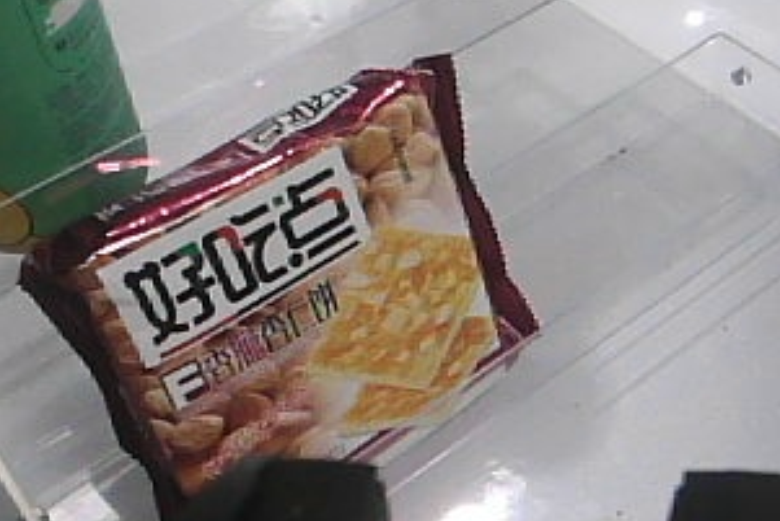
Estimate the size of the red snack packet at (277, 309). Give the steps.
Real size ≈ 13.6 cm
Edges: (107, 400), (480, 201)
Size in pixels = √((480 - 107)² + (400 - 201)²) = 423 px
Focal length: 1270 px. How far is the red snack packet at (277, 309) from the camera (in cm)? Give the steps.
Distance from the camera = focal length × real size / size in pixels = 1270 × 13.6 / 423 = 40.8 cm
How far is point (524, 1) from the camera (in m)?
0.472
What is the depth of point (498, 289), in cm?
45.1
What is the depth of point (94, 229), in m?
0.359
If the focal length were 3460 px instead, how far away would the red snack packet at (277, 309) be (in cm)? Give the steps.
Distance from the camera = focal length × real size / size in pixels = 3460 × 13.6 / 423 = 111.2 cm
